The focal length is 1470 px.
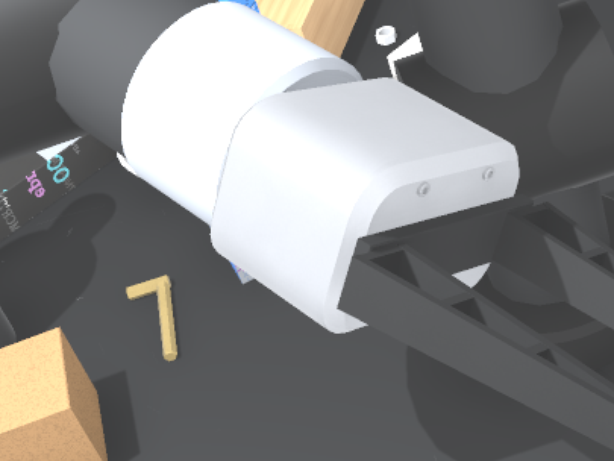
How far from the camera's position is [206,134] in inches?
19.03

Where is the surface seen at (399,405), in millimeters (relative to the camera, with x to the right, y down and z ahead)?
(50, 94, 792)

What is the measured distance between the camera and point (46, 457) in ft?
2.610

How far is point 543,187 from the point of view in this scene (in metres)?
0.703

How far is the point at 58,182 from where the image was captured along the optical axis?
3.284ft

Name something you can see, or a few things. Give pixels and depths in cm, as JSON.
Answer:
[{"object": "box", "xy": [32, 419], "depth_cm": 77.7}]

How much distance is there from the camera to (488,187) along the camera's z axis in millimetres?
480

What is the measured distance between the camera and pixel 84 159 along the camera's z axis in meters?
1.007

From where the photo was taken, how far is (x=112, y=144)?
536 millimetres

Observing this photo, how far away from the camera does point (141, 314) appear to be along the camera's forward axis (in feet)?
2.954
